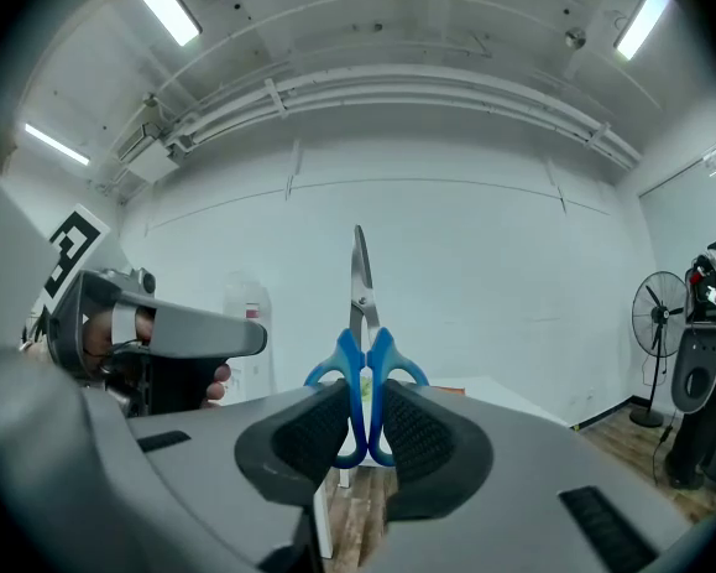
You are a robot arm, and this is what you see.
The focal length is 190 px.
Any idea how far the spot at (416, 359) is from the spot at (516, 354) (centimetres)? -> About 72.3 centimetres
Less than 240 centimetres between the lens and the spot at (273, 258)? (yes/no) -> Yes
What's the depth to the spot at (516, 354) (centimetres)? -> About 100.1 centimetres
